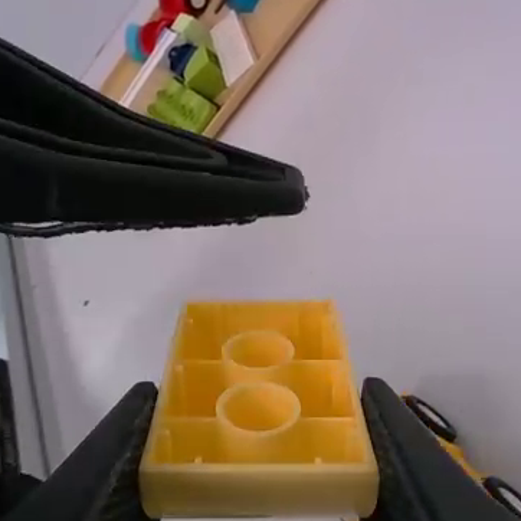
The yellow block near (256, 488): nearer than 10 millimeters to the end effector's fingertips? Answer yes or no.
no
